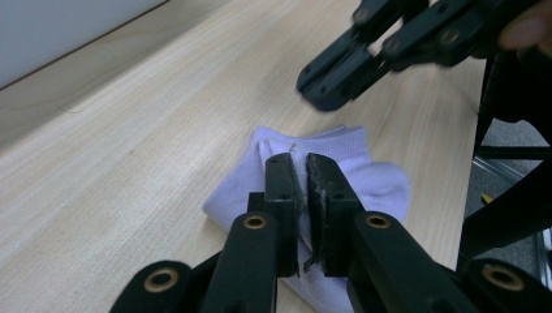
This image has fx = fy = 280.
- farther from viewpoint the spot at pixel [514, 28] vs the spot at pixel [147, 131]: The spot at pixel [147, 131]
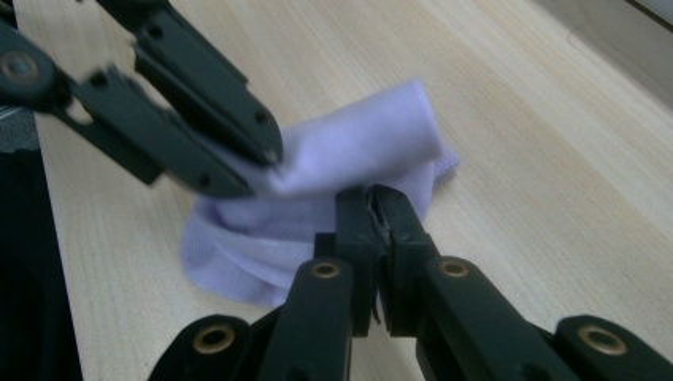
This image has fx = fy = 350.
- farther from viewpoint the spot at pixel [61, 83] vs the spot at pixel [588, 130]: The spot at pixel [588, 130]
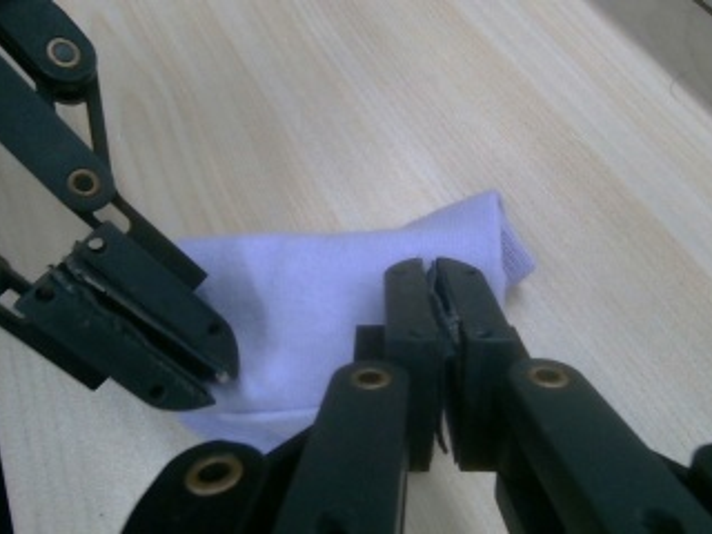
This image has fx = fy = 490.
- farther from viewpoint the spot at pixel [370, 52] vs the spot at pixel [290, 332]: The spot at pixel [370, 52]
